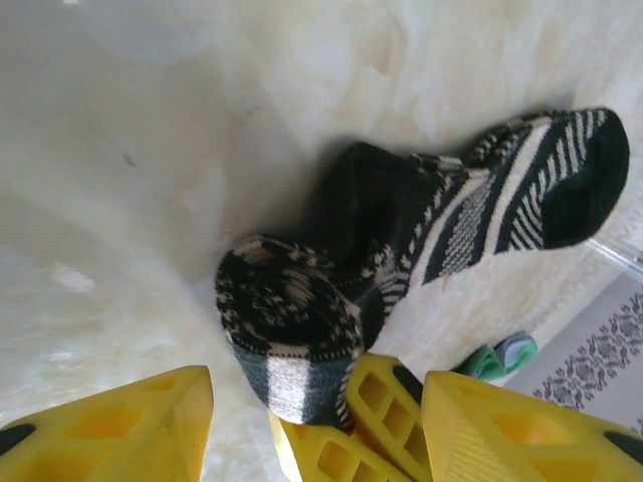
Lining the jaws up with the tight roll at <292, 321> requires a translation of 0.7 cm left and 0.8 cm up.
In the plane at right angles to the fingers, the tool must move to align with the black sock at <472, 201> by 5.8 cm right and 2.1 cm up.
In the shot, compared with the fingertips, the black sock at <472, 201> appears higher.
